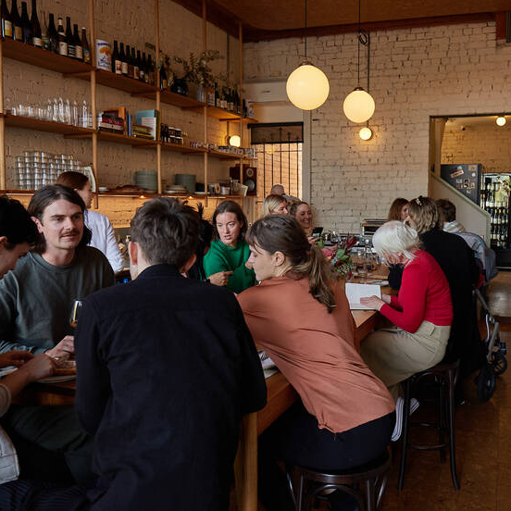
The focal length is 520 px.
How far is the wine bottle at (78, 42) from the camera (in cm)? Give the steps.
Opposite edges: (77, 24), (79, 59)
Physical size ≈ 33.9 cm
Size in the image = √((79 - 77)² + (59 - 24)²) = 35 px
Distance from the camera = focal length × physical size / size in the image = 520 × 33.9 / 35 = 503.7 cm
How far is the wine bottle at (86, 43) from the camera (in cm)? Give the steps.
Opposite edges: (84, 27), (86, 63)
Physical size ≈ 35.1 cm
Size in the image = √((86 - 84)² + (63 - 27)²) = 36 px
Distance from the camera = focal length × physical size / size in the image = 520 × 35.1 / 36 = 507.0 cm
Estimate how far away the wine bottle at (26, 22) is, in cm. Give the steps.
Opposite edges: (24, 1), (27, 43)
Physical size ≈ 37.7 cm
Size in the image = √((27 - 24)² + (43 - 1)²) = 42 px
Distance from the camera = focal length × physical size / size in the image = 520 × 37.7 / 42 = 466.8 cm
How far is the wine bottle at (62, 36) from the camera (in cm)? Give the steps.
Opposite edges: (61, 18), (63, 55)
Physical size ≈ 35.5 cm
Size in the image = √((63 - 61)² + (55 - 18)²) = 37 px
Distance from the camera = focal length × physical size / size in the image = 520 × 35.5 / 37 = 498.9 cm
